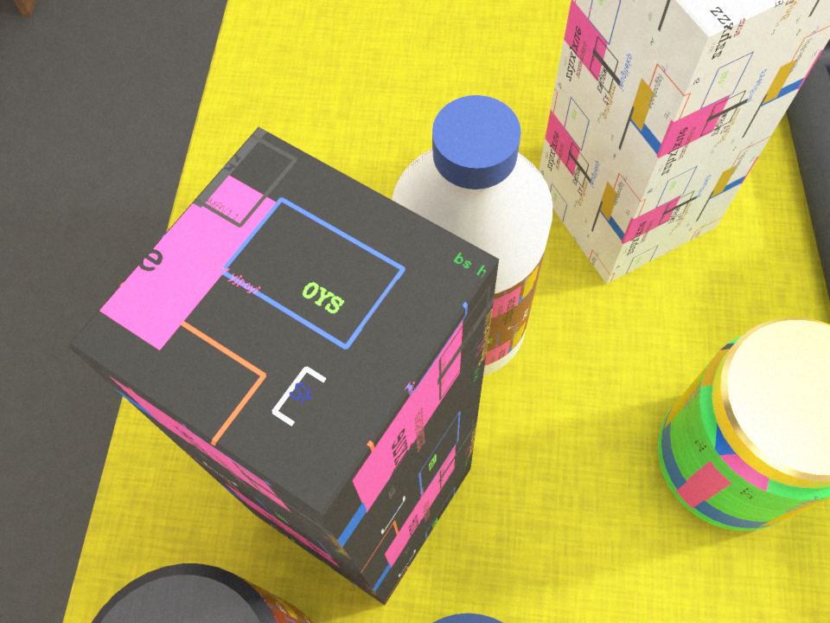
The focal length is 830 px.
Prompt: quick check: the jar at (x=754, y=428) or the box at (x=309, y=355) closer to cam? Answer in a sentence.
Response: Of the jar at (x=754, y=428) and the box at (x=309, y=355), the one in front from the camera's view is the box.

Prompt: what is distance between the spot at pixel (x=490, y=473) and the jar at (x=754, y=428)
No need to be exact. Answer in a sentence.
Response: The spot at pixel (x=490, y=473) and the jar at (x=754, y=428) sit about 0.13 metres from each other.

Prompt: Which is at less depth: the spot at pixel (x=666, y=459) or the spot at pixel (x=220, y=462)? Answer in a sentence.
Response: Comparing how far the spot at pixel (x=666, y=459) and the spot at pixel (x=220, y=462) are from the camera, the nearer is the spot at pixel (x=220, y=462).

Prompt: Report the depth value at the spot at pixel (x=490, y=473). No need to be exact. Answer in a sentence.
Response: Measured from the camera, the spot at pixel (x=490, y=473) is 0.40 metres away.

